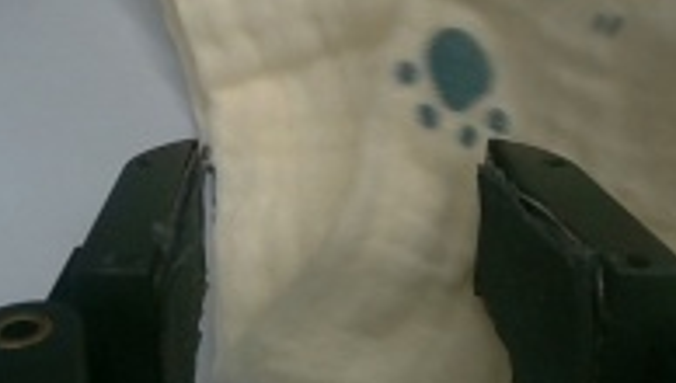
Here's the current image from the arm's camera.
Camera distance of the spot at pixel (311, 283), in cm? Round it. About 11 cm.
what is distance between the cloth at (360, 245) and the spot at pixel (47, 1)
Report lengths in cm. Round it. Somewhere around 10 cm.
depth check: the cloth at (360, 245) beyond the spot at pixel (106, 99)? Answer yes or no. No.
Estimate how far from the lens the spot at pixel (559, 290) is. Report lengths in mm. It's 81 mm away.
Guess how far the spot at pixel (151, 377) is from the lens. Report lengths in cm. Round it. I'd say 7 cm.
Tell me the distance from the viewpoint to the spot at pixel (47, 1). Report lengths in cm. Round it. Roughly 16 cm from the viewpoint.
